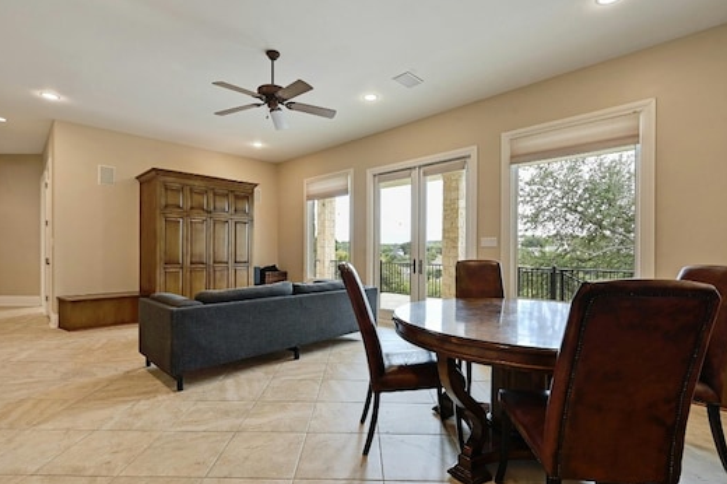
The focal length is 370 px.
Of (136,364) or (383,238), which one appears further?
(383,238)

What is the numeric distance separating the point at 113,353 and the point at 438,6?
4.34 m

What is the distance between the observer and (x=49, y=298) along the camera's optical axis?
5.33 m

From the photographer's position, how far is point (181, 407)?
257 cm

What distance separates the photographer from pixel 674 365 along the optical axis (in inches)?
46.8

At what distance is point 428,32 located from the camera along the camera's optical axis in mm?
2951

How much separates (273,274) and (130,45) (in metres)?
4.30

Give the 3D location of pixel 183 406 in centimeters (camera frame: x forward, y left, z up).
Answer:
(259, 128, -117)

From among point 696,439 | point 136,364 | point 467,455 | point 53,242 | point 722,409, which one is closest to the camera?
point 467,455

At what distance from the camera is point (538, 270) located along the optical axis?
3981 millimetres

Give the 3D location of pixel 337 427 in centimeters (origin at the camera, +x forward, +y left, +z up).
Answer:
(234, 17, -117)

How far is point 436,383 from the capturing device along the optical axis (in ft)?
6.91

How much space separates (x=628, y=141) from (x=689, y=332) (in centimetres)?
278

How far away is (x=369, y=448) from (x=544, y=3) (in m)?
3.06

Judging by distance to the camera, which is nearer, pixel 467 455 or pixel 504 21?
pixel 467 455

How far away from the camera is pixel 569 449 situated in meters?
1.27

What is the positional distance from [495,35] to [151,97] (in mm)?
3584

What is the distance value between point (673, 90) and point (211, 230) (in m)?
5.52

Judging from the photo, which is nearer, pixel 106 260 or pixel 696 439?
pixel 696 439

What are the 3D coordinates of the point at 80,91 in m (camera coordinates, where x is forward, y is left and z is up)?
(3.95, 3.06, 1.62)

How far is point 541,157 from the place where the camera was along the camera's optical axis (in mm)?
3835

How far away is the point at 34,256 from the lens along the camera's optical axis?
6.98 m

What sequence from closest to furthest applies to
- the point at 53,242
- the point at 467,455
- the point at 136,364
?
the point at 467,455, the point at 136,364, the point at 53,242
